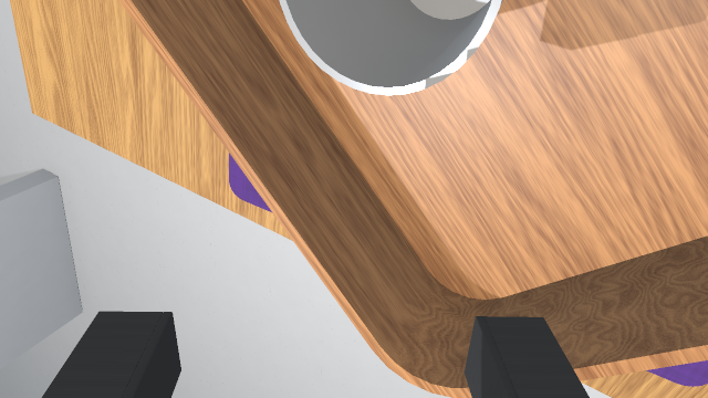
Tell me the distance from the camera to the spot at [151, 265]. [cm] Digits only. 172.2
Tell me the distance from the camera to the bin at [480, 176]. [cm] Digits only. 26.9
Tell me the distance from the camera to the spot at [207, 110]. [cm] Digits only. 23.7
